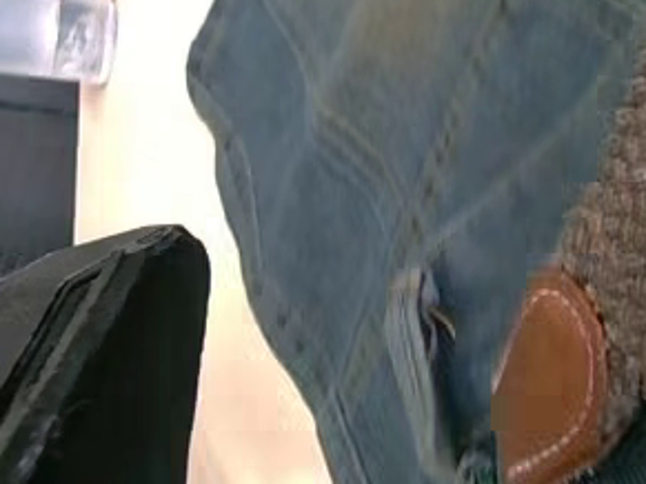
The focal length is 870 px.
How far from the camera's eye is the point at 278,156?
12.29 inches

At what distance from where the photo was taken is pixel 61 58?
711 millimetres

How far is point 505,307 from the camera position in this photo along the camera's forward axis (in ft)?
0.563

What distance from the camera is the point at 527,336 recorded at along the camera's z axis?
0.476 ft

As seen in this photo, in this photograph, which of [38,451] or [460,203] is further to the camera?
[460,203]

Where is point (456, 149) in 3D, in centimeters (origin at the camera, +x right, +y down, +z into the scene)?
(3.1, -2.1, 19.7)

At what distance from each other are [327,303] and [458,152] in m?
0.082

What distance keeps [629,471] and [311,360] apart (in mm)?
148

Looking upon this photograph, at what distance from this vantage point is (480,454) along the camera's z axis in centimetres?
17.4

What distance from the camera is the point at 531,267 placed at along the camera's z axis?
0.536 ft

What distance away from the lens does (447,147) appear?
200 millimetres

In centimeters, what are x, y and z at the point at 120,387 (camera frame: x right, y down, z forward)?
(-1.6, 1.2, 7.4)

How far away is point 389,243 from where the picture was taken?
22.7cm

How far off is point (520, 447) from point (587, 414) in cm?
2.1

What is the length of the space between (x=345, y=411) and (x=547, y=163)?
11.0 centimetres

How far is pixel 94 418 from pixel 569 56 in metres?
0.119

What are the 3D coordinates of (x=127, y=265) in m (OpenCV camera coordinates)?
(-0.017, 0.002, 0.082)

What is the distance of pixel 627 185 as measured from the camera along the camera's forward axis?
0.400 ft
